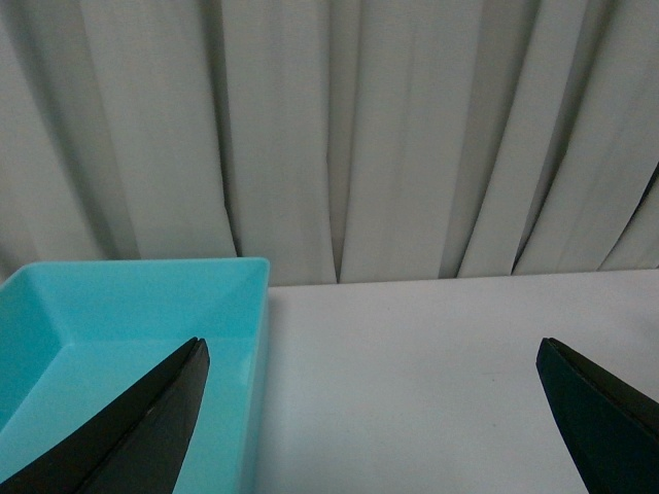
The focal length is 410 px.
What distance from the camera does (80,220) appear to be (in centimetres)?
46.8

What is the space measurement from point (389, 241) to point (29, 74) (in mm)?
412

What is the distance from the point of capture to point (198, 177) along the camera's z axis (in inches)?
17.40

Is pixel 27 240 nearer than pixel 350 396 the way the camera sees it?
No

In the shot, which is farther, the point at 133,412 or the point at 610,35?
the point at 610,35

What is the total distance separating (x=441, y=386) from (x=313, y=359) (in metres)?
0.13

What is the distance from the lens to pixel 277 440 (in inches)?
13.99

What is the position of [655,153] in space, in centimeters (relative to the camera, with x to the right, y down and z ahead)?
(37.6, -11.4, 47.0)

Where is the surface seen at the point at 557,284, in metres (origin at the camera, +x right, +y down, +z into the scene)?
(0.311, 0.043, 0.557)

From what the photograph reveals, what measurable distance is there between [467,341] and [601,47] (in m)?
0.34

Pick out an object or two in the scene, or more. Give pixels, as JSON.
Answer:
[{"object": "teal bin", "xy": [124, 308]}]

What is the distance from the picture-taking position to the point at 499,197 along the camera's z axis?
0.49 metres

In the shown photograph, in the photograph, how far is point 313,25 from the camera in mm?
362

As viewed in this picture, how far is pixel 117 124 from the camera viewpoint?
1.338 ft

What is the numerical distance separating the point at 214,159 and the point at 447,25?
0.26 m

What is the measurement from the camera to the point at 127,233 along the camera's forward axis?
502 mm

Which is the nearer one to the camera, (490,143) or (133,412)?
(133,412)

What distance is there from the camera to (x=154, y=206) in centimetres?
46.1
